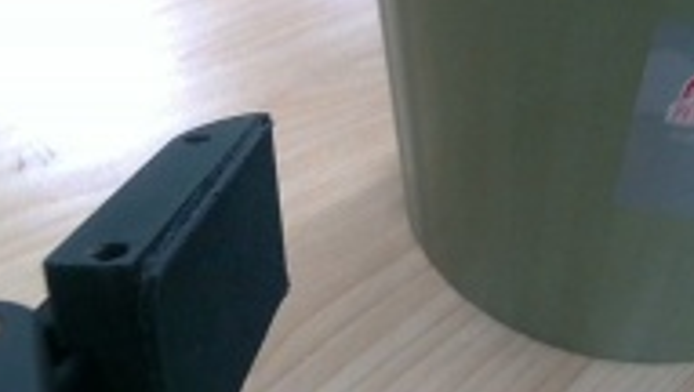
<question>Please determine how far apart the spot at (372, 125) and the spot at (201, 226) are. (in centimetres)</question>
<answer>Somewhere around 24.8 centimetres.</answer>
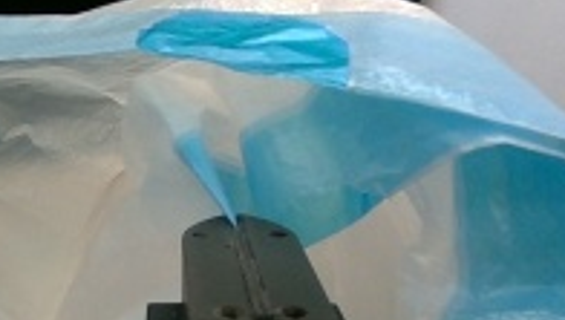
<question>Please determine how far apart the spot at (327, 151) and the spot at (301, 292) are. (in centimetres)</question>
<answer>Somewhere around 4.0 centimetres.</answer>
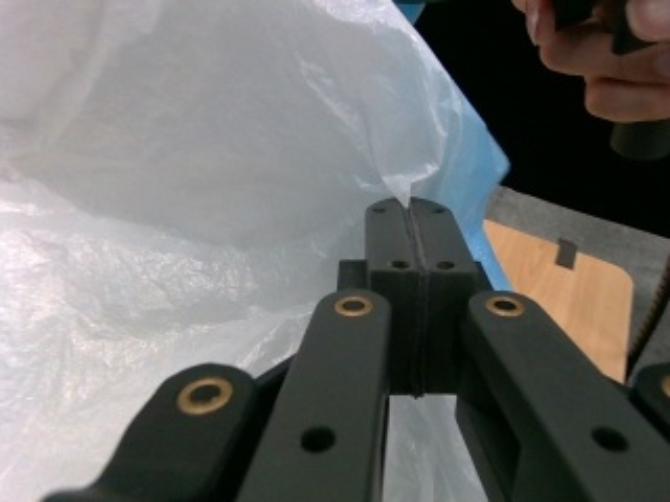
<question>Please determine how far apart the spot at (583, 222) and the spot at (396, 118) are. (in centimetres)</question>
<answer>Somewhere around 169.3 centimetres.</answer>
